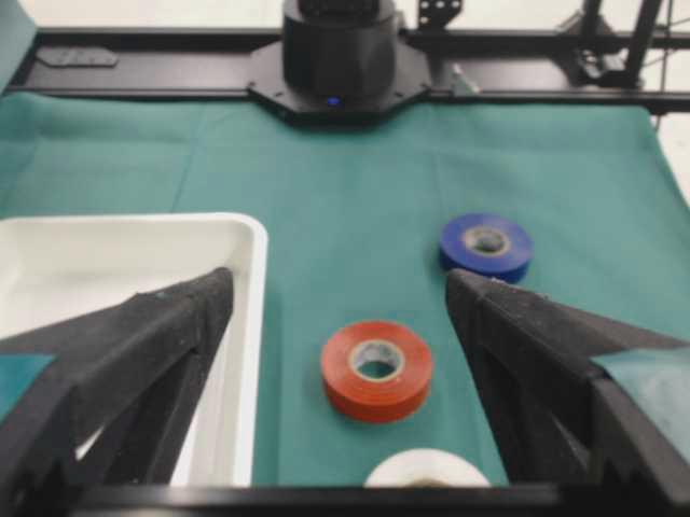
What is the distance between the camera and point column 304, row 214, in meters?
0.607 m
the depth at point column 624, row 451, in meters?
0.088 m
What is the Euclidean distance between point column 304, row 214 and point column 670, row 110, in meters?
0.453 m
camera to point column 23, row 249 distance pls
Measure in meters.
0.537 m
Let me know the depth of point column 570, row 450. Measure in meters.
0.125 m
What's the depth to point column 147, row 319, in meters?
0.120 m
